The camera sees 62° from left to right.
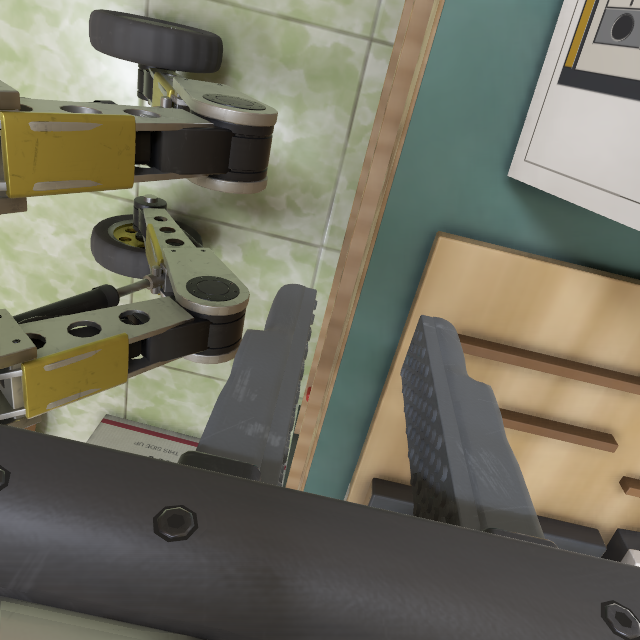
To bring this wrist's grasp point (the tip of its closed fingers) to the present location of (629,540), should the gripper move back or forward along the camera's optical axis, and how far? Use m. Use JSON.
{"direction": "forward", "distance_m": 0.179}

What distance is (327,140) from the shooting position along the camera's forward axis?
40.36 inches

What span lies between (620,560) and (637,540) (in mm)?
17

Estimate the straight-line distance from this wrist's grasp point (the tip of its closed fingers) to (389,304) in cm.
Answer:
14.3

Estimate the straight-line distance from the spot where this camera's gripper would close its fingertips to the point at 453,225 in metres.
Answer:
0.139

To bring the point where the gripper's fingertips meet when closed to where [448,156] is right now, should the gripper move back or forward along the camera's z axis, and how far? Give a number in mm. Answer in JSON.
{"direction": "forward", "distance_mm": 101}

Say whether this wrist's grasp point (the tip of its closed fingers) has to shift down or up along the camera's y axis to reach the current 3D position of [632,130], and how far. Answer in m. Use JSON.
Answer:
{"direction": "up", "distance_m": 0.073}

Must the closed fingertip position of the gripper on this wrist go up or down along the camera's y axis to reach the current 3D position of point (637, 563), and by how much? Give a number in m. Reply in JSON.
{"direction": "down", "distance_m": 0.140}

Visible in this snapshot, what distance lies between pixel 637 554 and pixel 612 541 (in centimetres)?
2.3

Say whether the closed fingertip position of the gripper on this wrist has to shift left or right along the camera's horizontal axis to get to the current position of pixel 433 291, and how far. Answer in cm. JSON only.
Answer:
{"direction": "right", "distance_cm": 4.7}

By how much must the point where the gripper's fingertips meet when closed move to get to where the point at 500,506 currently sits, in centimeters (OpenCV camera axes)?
(1.8, 2.8, -6.4)

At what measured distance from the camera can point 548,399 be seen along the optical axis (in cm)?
29.9

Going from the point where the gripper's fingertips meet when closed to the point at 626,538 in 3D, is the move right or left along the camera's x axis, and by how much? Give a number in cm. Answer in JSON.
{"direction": "right", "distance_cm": 18.0}

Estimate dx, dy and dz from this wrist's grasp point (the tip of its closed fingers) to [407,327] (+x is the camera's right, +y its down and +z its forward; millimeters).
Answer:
(35, 1, 133)

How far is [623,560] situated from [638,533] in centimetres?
2.4

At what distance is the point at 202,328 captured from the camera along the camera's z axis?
68.2 centimetres

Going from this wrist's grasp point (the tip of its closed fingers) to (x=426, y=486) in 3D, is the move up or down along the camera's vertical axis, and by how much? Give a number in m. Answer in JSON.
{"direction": "down", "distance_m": 0.030}

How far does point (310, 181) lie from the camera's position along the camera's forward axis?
3.495ft

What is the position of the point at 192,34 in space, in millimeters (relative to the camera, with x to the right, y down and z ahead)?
(-194, -433, 807)

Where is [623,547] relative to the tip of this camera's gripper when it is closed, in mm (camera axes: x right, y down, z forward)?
(176, 138, 177)
